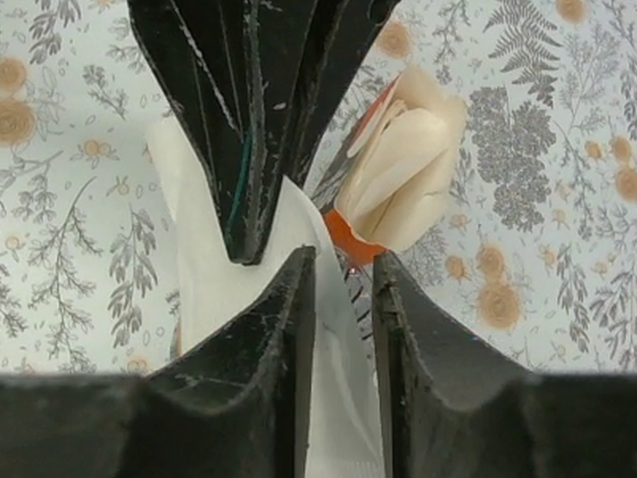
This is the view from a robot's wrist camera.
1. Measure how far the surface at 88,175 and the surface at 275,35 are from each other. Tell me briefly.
It comes to 409 mm.
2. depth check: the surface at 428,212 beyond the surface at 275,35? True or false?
True
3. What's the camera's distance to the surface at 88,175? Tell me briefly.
Looks like 504 mm.
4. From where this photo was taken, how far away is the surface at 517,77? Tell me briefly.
About 643 mm.
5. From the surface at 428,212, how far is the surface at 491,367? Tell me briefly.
Approximately 374 mm.
